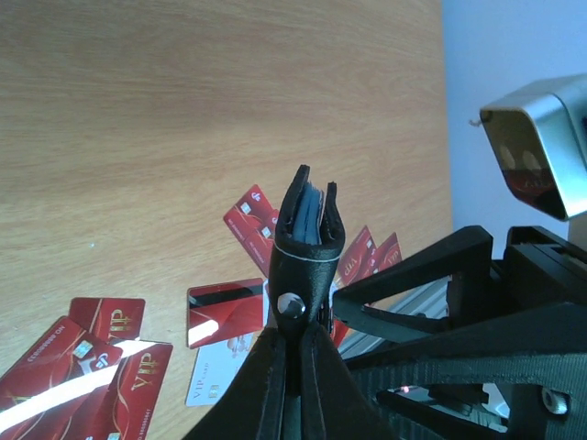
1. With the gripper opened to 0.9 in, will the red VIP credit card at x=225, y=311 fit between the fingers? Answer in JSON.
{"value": false}
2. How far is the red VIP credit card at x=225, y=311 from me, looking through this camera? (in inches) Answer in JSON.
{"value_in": 13}
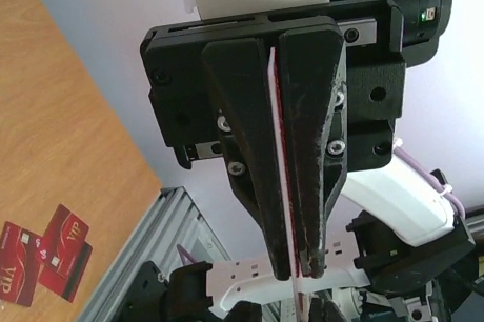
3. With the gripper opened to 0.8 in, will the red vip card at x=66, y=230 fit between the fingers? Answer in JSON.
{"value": false}
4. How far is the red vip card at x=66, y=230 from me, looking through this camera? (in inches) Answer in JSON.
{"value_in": 21}
